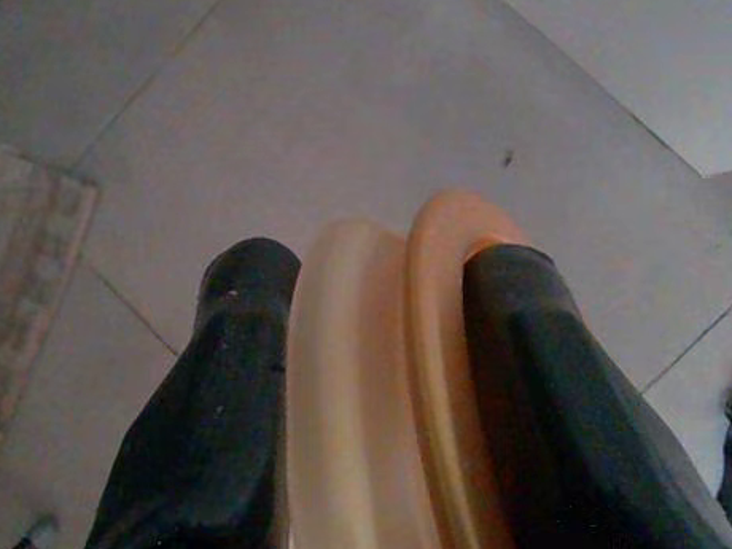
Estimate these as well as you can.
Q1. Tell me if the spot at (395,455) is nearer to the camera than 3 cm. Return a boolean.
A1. False

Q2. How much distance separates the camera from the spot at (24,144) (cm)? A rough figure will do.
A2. 68 cm.

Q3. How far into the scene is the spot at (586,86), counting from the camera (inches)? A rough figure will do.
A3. 25 in.

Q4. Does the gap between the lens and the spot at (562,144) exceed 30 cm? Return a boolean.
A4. True

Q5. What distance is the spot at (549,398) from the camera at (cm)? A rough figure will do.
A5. 6 cm.

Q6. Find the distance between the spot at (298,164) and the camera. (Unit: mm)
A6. 660 mm.

